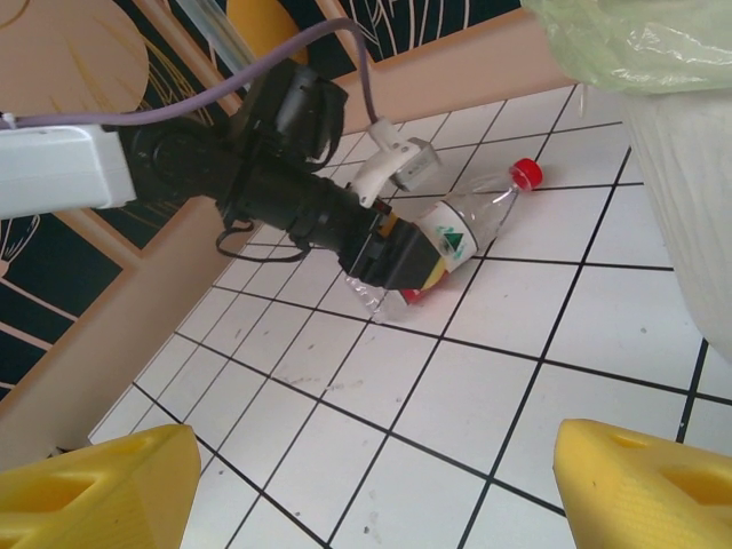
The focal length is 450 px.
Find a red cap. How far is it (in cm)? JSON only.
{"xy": [527, 174], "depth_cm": 46.0}
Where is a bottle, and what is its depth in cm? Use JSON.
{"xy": [466, 220], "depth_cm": 45.3}
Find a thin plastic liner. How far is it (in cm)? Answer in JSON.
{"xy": [631, 46], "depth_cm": 14.2}
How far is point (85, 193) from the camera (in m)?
0.299
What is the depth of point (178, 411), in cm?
59.3
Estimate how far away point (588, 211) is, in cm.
42.9
